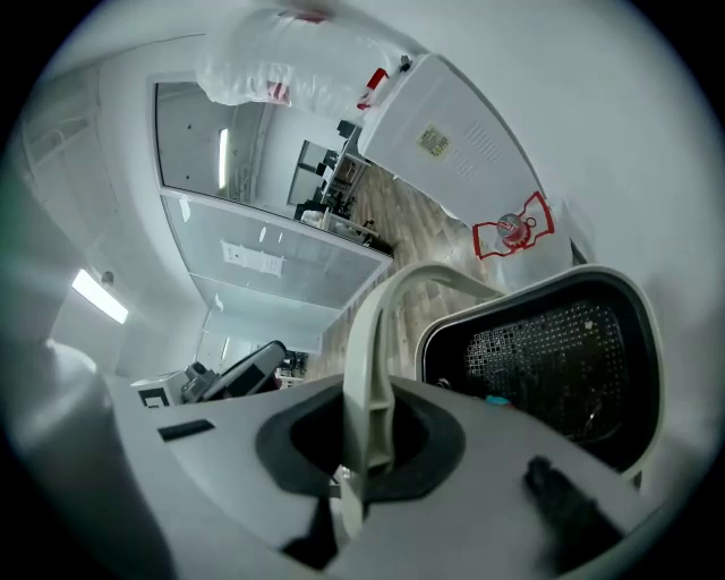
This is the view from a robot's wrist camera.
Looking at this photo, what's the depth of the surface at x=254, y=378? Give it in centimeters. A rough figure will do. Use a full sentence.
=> From the viewpoint of this photo, the surface at x=254, y=378 is 15 cm away.
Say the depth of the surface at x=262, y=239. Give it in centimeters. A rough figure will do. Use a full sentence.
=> The camera is separated from the surface at x=262, y=239 by 143 cm.
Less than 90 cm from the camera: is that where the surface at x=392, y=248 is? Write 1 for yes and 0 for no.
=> 0
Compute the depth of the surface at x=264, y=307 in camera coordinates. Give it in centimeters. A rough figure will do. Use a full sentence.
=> From the lens, the surface at x=264, y=307 is about 256 cm away.
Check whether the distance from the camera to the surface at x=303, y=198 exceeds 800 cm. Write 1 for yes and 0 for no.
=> 0
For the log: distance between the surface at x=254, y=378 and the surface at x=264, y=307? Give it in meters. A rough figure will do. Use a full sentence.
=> The segment joining the surface at x=254, y=378 and the surface at x=264, y=307 has a length of 2.88 m.
